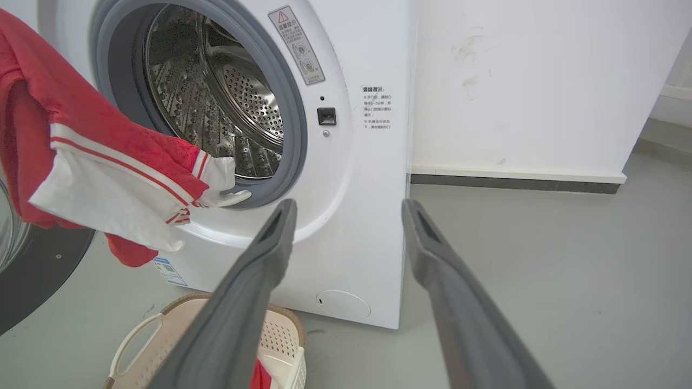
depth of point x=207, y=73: 72.4 centimetres
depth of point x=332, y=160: 36.8 centimetres
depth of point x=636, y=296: 57.0 centimetres
